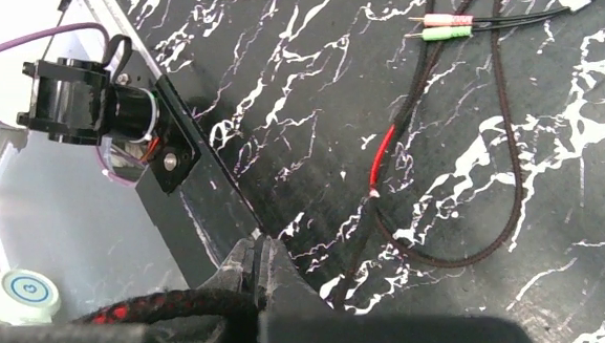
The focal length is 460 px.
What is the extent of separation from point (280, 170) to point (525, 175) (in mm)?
207

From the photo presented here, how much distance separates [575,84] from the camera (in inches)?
11.52

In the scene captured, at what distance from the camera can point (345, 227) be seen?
38.1 centimetres

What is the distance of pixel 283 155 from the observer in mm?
425

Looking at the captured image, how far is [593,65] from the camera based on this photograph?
288 mm

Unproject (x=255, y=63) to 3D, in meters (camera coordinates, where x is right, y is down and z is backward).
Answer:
(-0.047, -0.107, -0.456)

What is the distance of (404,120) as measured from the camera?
0.357 meters

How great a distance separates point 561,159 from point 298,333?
307 millimetres

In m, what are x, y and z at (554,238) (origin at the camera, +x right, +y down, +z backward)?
(0.159, 0.043, -0.291)

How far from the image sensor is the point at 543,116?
0.989ft

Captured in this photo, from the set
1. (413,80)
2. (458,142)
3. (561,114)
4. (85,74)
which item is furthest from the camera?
(85,74)

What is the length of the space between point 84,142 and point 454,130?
1.165 feet

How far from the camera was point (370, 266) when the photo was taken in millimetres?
364

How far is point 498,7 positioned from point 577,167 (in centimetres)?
12.1

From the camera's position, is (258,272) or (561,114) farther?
(561,114)

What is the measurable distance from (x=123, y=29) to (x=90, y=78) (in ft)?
0.670

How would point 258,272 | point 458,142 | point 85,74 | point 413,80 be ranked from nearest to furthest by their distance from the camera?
point 258,272, point 458,142, point 413,80, point 85,74

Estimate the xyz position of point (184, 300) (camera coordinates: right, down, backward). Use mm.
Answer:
(-23, 26, -88)

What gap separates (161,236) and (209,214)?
0.084m

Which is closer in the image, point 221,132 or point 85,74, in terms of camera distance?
point 85,74

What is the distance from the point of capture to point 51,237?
69.1cm

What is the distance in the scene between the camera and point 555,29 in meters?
0.302

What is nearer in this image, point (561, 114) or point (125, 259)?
point (561, 114)
